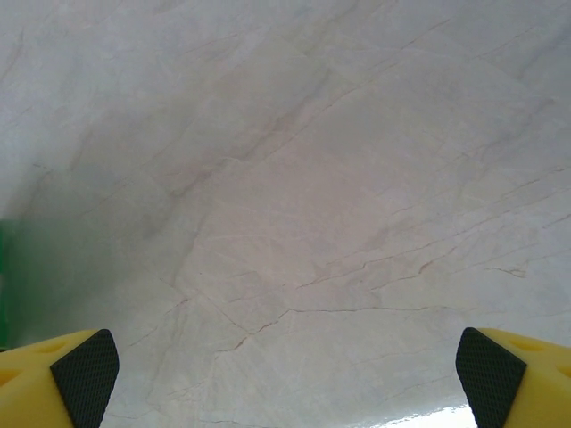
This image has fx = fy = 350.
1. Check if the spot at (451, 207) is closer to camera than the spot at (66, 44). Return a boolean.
true
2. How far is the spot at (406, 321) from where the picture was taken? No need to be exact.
I'd estimate 22 centimeters.
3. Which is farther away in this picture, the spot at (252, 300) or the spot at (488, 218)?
The farther one is the spot at (252, 300).
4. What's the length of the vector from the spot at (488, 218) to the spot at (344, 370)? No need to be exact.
13 centimeters
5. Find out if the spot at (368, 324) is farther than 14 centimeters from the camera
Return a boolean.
true
